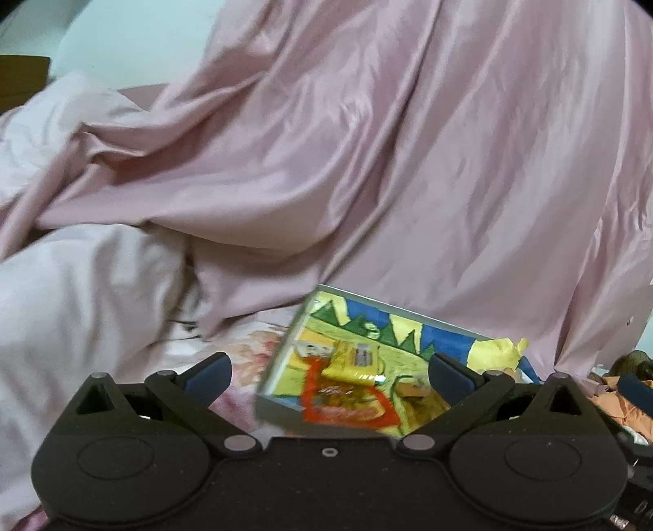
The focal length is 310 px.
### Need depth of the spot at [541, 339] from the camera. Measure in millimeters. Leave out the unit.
589

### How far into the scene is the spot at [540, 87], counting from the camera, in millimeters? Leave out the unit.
374

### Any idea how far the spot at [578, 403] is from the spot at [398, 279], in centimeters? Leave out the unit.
49.2

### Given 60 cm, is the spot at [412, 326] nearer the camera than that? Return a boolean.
True

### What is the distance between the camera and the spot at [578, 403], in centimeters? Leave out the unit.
6.1

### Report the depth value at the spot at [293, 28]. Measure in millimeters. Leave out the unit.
326

